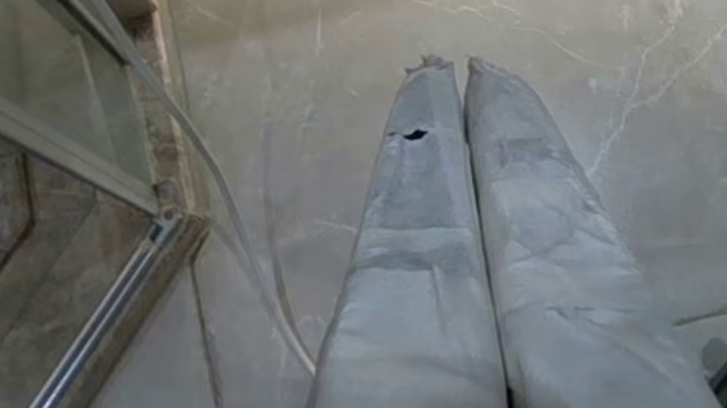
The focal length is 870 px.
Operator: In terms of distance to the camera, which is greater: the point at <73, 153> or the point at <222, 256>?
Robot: It would be the point at <222, 256>.
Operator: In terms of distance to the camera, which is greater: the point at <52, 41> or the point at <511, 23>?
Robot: It would be the point at <511, 23>.
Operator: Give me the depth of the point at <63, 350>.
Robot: Looks like 25.2 inches.
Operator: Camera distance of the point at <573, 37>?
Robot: It's 28.3 inches away.
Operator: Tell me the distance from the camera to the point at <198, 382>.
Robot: It's 26.6 inches away.
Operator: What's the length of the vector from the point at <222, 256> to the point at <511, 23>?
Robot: About 12.2 inches apart.
